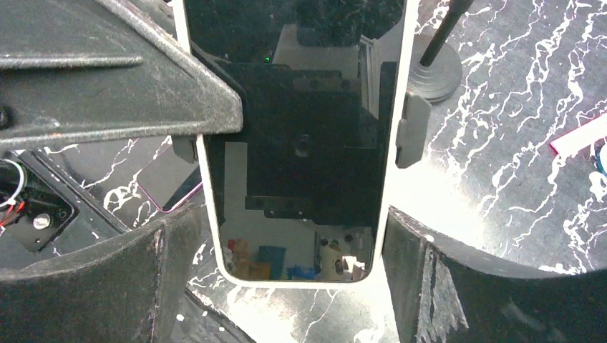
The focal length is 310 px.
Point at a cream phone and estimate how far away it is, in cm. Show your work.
Location: (293, 173)
Endpoints: (197, 143), (393, 144)
Span in pixels = √((393 − 197)² + (144 − 143)²) = 196 px
Actual span ≈ 7.1 cm
Distance = focal length × actual span ÷ span in pixels = 310 × 7.1 ÷ 196 = 11.2 cm
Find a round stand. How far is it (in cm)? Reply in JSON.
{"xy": [435, 80], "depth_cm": 42.5}
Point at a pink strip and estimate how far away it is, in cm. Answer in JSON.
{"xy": [583, 137], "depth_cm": 41.0}
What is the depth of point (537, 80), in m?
0.44
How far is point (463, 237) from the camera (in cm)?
38.0
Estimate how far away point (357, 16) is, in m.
0.09
